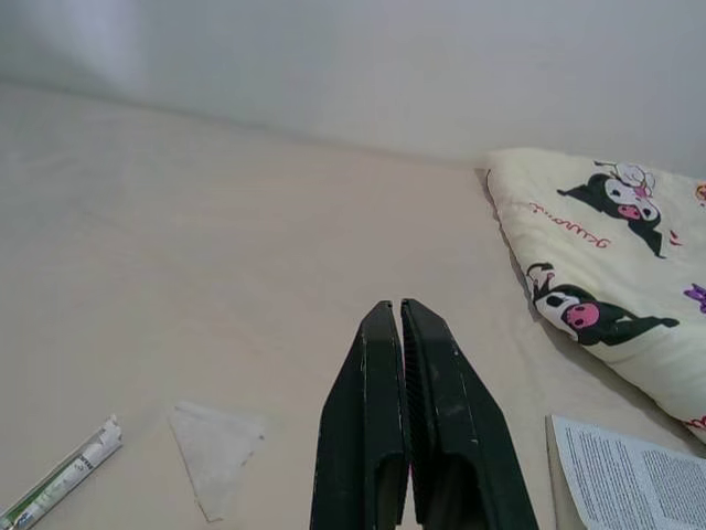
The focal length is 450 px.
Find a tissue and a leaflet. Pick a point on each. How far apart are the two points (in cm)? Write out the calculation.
Tissue: pixel (215, 453), depth ~ 44.1 cm
Leaflet: pixel (629, 476), depth ~ 47.8 cm
Difference across the image ~ 43.7 cm
Depth difference = 47.8 - 44.1 = 3.7 cm
Total distance = sqrt(difference across the image**2 + depth difference**2) = sqrt(43.7**2 + 3.7**2) = 43.9 cm
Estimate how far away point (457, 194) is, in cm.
92.4
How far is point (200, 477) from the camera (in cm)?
42.1
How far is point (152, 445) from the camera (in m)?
0.438
